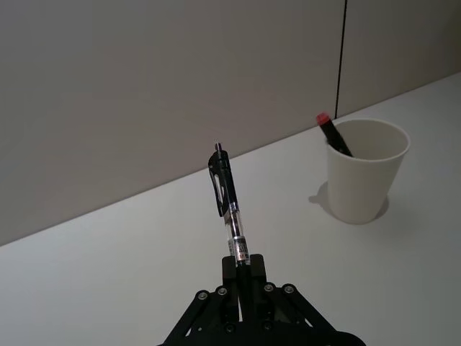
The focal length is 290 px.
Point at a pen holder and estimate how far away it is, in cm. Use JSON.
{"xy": [361, 179], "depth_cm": 30.5}
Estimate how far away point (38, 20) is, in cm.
29.9
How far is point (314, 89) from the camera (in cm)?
51.1
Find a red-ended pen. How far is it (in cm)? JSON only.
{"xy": [335, 140], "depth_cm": 30.6}
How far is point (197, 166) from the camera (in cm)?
49.1
